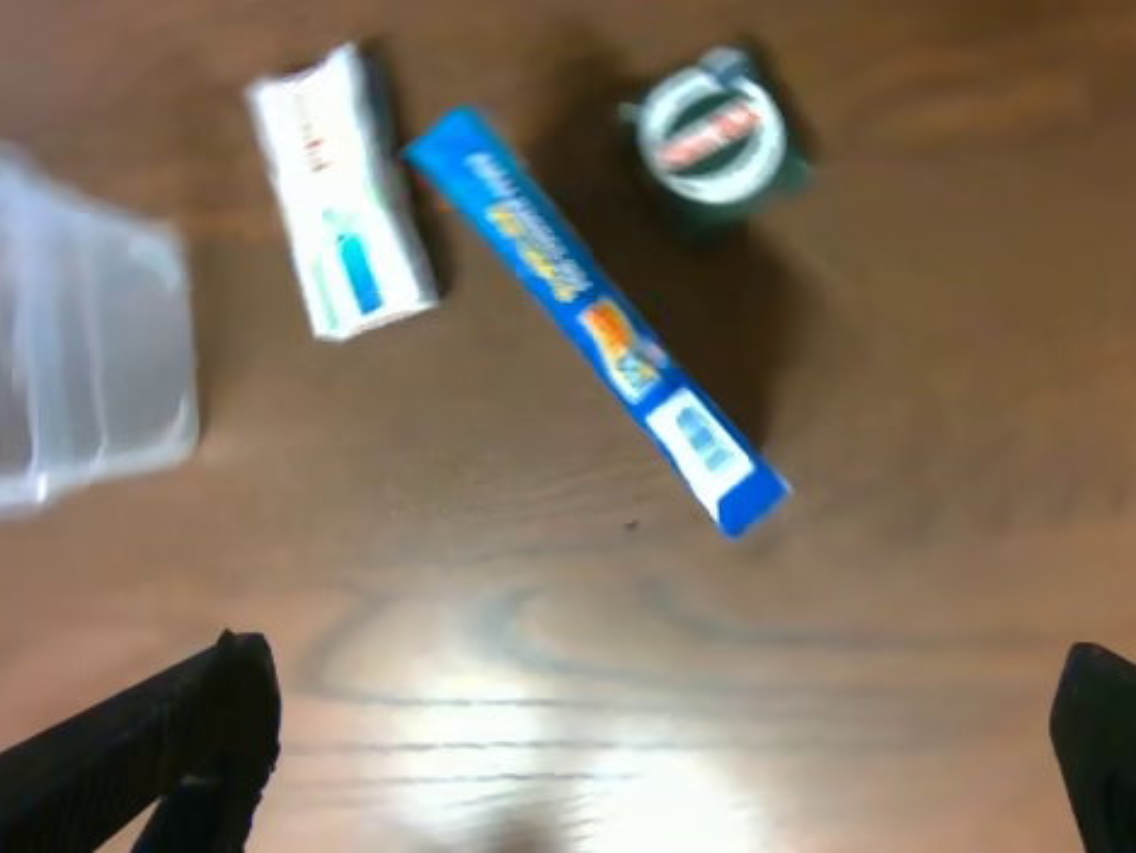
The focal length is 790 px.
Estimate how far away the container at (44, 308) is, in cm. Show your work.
Physical size ~ 12.0 cm
Edge pixels: (47, 180), (47, 502)
Apparent size = 502 - 180 = 322 px
Distance = focal length * physical size / apparent size = 790 * 12.0 / 322 = 29.4 cm
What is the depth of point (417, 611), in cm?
37.6
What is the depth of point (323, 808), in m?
0.384
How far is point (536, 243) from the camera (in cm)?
25.7
